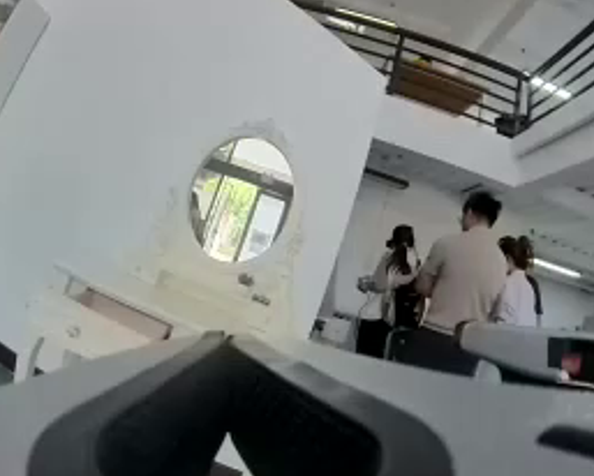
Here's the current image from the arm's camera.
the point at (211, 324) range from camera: 1.2 metres
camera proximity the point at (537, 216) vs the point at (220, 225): the point at (220, 225)
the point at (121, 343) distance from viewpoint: 0.9 metres
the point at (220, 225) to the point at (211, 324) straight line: 0.5 metres
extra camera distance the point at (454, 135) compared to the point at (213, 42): 1.9 metres
